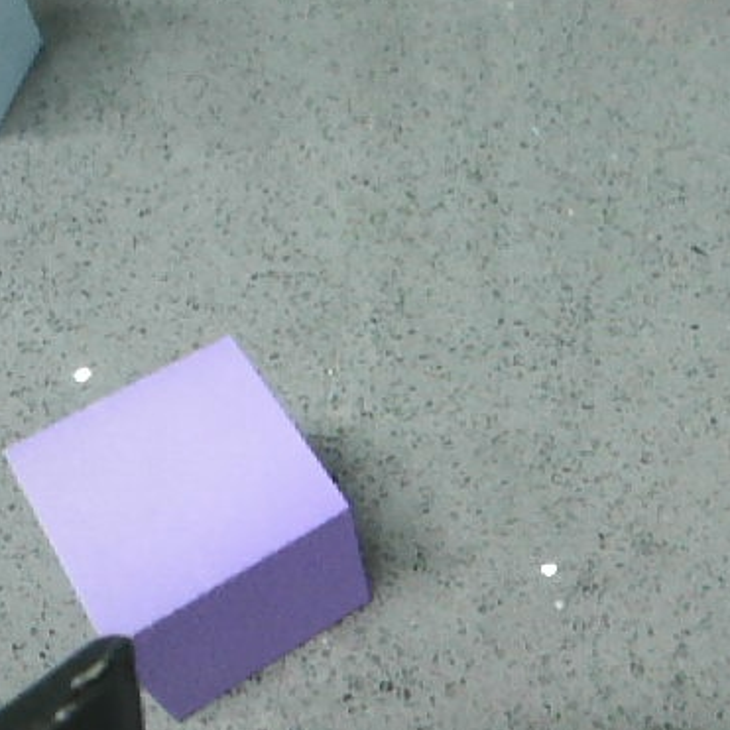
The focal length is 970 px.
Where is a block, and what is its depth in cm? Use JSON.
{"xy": [201, 530], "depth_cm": 22.3}
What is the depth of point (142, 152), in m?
0.364
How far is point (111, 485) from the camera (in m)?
0.228
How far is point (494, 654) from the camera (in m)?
0.268
